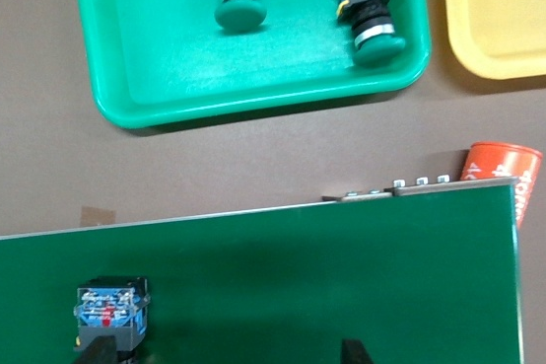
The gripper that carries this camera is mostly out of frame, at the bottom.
Give the end-effector-frame move to the orange cylinder, all three parts. Give it in inches. A rough figure will do.
7 in right / 3 in up / 5 in forward
Distance from the jaw tips to the yellow tray at (508, 16) along the approach axis? Give it in inches. A rough figure will do.
6 in
Tell me whether the green tray at (164, 65) is above or below the gripper axis in the wrist view, and how far. Give it in inches. A rough figure will do.
6 in up
which way in the cam pic up or down so the jaws face the yellow tray at (508, 16)
Up
How far is the yellow tray at (508, 16) laterally from where the fingertips are? Give it in inches. A rough figure will do.
8 in right
